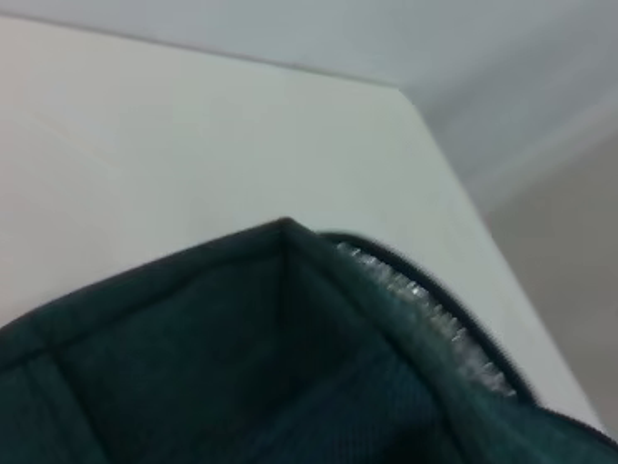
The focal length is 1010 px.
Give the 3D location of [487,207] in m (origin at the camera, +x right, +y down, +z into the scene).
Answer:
(0.282, -0.039, 1.595)

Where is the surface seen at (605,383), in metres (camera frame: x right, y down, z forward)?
(0.468, 0.238, 1.611)

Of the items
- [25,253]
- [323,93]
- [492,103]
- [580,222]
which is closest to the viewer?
[25,253]

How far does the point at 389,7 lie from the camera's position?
73.6cm

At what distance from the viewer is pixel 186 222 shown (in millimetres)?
541

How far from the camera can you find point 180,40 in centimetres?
62.8

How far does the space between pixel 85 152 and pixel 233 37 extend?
189 millimetres

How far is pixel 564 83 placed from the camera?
1176 mm

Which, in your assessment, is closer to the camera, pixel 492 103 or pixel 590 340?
pixel 492 103

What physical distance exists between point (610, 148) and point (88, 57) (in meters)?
1.156

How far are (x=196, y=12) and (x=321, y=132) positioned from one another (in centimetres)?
16.9

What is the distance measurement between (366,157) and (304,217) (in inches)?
5.92

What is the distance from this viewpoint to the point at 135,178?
525 millimetres

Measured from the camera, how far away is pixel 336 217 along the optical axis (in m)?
0.687

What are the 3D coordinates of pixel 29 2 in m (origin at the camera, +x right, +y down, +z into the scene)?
(-0.141, -0.116, 0.512)

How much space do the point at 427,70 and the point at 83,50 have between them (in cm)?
43.0

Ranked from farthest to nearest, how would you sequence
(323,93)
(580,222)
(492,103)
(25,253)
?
(580,222)
(492,103)
(323,93)
(25,253)

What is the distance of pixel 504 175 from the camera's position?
4.793ft

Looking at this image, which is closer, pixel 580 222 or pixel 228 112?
pixel 228 112

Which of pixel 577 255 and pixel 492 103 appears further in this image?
pixel 577 255

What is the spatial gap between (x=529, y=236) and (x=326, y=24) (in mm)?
996

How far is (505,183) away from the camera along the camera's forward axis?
1.517 meters

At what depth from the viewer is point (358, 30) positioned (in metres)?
0.748
